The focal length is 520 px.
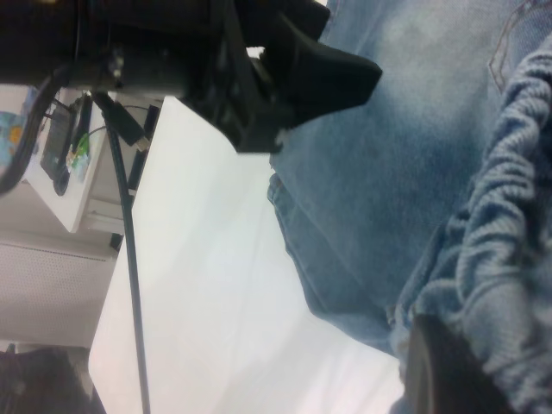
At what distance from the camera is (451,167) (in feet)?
1.012

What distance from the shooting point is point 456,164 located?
1.004 feet

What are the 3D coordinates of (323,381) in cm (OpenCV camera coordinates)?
(3.8, 12.3, 38.2)

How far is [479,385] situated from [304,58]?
0.517 feet

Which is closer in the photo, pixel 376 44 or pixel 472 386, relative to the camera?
pixel 472 386

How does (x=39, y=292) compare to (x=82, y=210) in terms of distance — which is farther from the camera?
(x=39, y=292)

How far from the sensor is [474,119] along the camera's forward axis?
11.84 inches

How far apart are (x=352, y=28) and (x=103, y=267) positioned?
3.047m

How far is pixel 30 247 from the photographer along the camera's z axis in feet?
9.781

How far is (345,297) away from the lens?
1.190ft

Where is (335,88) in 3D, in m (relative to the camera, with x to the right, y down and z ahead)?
(0.028, -0.054, 0.229)

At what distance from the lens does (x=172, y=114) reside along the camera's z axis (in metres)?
0.758

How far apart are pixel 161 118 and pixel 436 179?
0.555 metres

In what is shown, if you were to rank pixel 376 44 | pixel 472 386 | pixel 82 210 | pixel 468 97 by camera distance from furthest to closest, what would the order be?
1. pixel 82 210
2. pixel 376 44
3. pixel 468 97
4. pixel 472 386

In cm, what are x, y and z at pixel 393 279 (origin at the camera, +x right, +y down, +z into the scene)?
(7.6, 4.1, 32.6)

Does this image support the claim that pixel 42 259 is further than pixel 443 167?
Yes

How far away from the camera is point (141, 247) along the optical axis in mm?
750

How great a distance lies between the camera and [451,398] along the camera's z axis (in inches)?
3.50

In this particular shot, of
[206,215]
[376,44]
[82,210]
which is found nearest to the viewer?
[376,44]

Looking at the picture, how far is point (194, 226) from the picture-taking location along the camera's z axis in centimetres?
61.9

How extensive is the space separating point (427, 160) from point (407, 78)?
6.3 centimetres

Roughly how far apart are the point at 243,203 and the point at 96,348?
444mm

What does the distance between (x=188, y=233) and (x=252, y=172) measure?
0.472 feet
